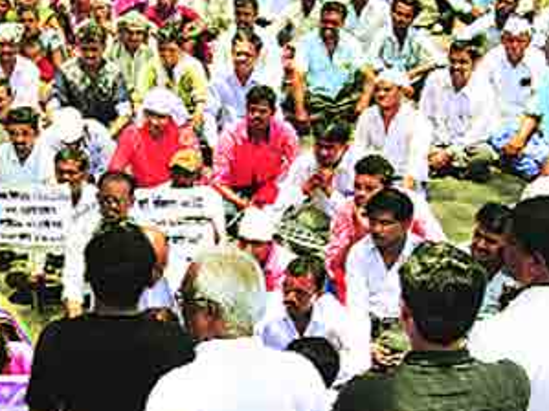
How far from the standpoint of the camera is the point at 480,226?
4985 mm

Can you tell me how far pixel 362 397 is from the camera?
9.81ft

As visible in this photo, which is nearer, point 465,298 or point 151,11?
point 465,298

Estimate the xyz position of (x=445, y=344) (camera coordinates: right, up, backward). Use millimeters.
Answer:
(391, -317, -3086)

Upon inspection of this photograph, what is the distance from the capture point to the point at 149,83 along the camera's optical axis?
8.17m

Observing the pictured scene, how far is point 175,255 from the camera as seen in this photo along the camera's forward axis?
614cm

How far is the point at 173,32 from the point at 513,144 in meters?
2.27

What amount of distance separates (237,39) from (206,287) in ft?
16.8

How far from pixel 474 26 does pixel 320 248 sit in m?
4.01

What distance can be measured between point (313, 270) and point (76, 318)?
1270 mm

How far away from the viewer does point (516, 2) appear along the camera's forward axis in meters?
9.33

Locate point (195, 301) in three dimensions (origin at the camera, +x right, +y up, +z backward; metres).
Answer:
(-0.20, -0.24, -3.36)

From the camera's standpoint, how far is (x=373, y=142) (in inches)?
285

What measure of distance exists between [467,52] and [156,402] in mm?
5444

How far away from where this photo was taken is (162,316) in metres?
3.60

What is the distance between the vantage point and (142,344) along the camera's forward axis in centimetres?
344

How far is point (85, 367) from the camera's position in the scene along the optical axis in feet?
11.3

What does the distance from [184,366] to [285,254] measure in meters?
2.26

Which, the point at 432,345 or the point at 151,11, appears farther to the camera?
the point at 151,11

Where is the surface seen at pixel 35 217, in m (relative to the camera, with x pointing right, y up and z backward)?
(-1.18, -0.06, -6.67)
